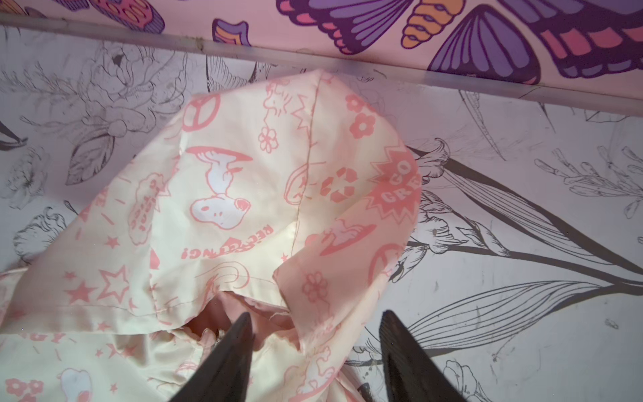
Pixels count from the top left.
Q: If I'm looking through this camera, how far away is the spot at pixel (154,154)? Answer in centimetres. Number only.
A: 15.8
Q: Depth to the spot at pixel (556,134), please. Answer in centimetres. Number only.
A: 19.2
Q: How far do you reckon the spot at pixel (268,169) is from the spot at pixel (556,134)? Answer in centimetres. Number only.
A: 24.2
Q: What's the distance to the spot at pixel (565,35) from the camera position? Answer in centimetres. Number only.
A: 17.4
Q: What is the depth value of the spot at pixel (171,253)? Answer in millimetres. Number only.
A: 155
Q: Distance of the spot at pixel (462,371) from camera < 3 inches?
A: No.
